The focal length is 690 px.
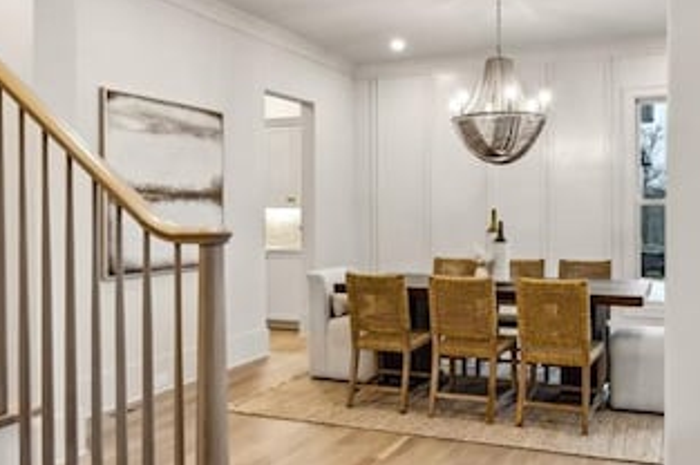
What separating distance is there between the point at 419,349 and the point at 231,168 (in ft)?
6.80

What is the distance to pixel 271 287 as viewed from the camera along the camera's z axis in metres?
7.94

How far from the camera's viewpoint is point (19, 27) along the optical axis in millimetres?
3383

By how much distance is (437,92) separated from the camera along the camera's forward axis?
7.08 meters

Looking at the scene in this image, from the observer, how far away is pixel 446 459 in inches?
142

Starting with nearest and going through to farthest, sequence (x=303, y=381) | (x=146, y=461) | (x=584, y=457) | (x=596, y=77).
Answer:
(x=146, y=461) → (x=584, y=457) → (x=303, y=381) → (x=596, y=77)

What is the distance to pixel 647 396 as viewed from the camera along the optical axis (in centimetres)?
422

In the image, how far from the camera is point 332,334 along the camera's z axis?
5159 millimetres

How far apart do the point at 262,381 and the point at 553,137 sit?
355 cm

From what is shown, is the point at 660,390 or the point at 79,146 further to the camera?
the point at 660,390

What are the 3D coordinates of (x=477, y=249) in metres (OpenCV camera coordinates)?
(1.31, 0.16, 6.97)

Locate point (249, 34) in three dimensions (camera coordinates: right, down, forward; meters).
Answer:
(-0.81, -1.66, 5.81)

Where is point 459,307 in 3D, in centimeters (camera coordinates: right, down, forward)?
(68, 45, 419)

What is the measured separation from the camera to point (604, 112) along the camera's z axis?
637 centimetres

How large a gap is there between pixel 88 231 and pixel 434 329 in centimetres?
210

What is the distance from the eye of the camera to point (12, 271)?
347 centimetres

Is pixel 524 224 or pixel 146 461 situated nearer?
pixel 146 461

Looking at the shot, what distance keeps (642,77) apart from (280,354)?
13.7 feet

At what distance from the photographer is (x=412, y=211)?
23.9 feet

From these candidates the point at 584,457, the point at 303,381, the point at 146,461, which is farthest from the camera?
the point at 303,381

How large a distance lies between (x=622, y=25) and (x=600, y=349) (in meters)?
3.07

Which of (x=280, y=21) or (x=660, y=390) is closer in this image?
(x=660, y=390)

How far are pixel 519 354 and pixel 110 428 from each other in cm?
242
